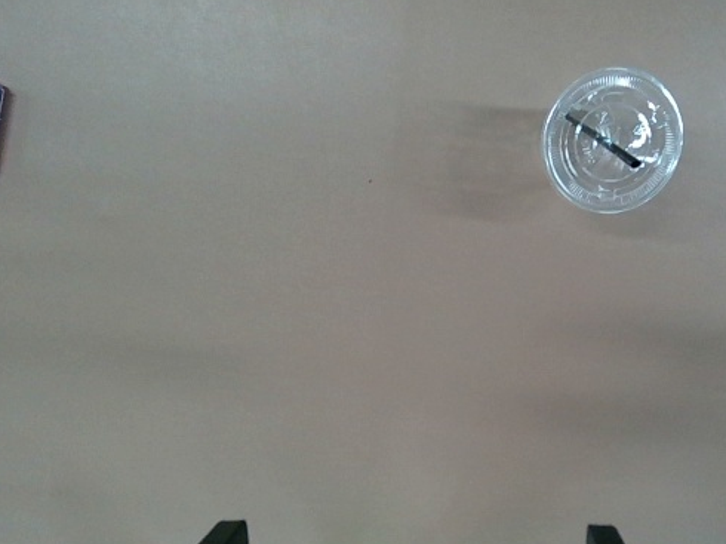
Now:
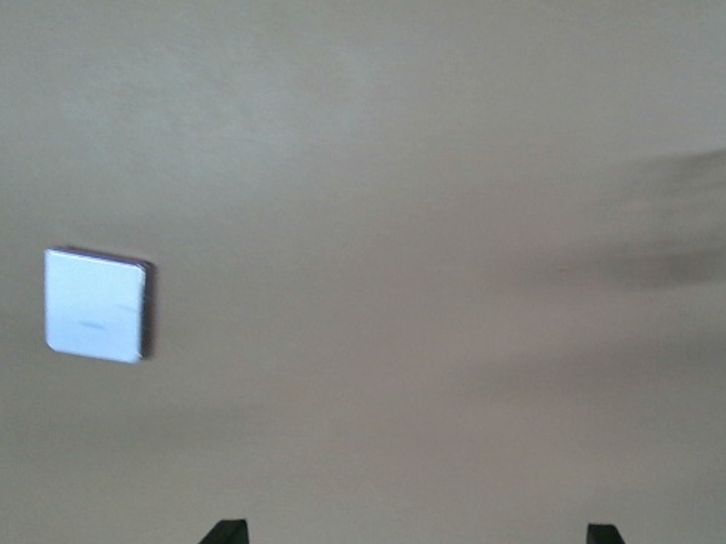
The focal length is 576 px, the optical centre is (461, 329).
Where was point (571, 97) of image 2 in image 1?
[395, 32]
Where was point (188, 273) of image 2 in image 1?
[42, 107]
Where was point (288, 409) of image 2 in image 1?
[114, 252]
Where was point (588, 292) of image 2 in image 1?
[387, 206]
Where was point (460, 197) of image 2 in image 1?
[290, 97]
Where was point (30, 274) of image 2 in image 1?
out of view
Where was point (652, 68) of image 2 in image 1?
[466, 25]
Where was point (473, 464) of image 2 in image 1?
[269, 337]
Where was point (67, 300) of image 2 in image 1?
out of view
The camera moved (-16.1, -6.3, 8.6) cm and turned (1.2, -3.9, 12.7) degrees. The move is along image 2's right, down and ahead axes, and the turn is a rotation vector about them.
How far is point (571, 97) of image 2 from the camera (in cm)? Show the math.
In image 1: (395, 32)
Lens distortion: small
With the camera's turn undone = (395, 32) rotated by (-1.2, 3.9, -12.7) degrees = (374, 67)
Disparity in x = 374 - 571 = -197 px
Pixels from centre = 374 - 461 = -87 px
Depth = (focal length * move right - pixels from centre * move ahead) / disparity = (576 * (-16.1) - (-87) * 8.6) / (-197) = (-9273.6 - (-748.2)) / (-197) = -8525.4 / (-197) = 43.3 cm
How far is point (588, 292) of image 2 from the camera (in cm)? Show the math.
In image 1: (387, 206)
Lens distortion: small
With the camera's turn undone = (387, 206) rotated by (-1.2, 3.9, -12.7) degrees = (403, 234)
Disparity in x = 403 - 588 = -185 px
Pixels from centre = 403 - 461 = -58 px
Depth = (focal length * move right - pixels from centre * move ahead) / disparity = (576 * (-16.1) - (-58) * 8.6) / (-185) = (-9273.6 - (-498.8)) / (-185) = -8774.8 / (-185) = 47.4 cm
